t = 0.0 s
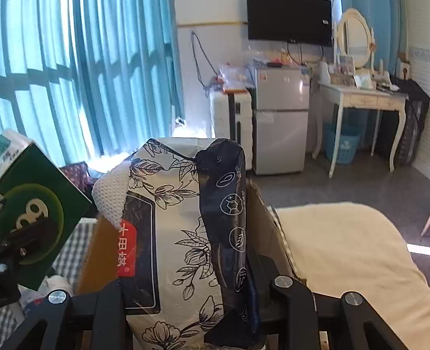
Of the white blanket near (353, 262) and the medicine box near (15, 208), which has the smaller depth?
The medicine box
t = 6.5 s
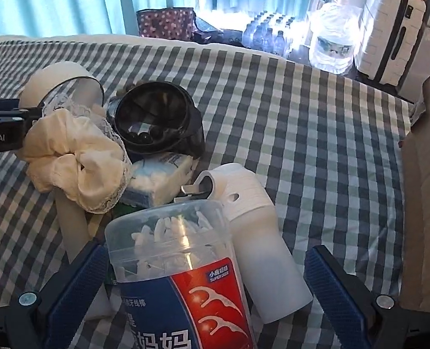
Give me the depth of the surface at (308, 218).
About 6.9 inches
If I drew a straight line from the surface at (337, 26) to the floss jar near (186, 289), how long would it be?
About 58.7 inches
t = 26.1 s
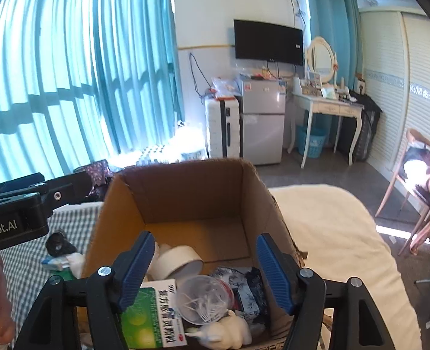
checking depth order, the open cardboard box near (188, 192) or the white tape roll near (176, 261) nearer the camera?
The white tape roll
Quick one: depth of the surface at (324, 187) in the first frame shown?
About 64.6 inches
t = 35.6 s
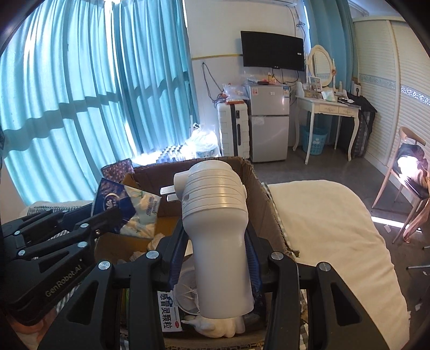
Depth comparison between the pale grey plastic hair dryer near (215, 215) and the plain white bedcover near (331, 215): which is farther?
The plain white bedcover
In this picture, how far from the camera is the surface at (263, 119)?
About 56.5 inches
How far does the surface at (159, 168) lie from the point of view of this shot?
About 11.4 inches
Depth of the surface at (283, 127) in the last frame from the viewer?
About 58.5 inches
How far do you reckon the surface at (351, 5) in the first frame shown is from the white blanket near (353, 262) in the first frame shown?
About 84.0 inches
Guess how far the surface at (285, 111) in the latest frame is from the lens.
About 55.2 inches
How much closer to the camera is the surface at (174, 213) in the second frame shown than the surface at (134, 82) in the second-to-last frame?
61.1 inches
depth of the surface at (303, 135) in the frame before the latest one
About 71.4 inches
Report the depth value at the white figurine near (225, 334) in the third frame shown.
About 5.8 inches
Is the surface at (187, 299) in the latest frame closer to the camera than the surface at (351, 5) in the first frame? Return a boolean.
True
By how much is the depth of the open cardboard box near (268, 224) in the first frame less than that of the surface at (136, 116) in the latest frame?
59.7 inches
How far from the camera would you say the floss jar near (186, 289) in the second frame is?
About 3.7 inches
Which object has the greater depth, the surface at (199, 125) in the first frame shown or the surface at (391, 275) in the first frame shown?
The surface at (199, 125) in the first frame shown
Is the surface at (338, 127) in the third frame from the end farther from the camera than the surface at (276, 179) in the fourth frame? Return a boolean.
False
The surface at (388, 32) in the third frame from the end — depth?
About 39.2 inches
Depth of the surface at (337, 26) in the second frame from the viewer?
About 44.5 inches
